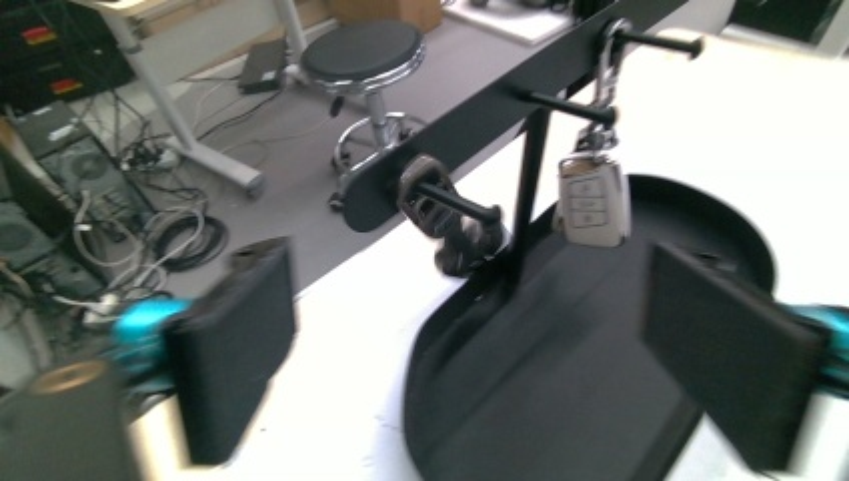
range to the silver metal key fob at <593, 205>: 254 millimetres
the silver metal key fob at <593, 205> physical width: 39 millimetres
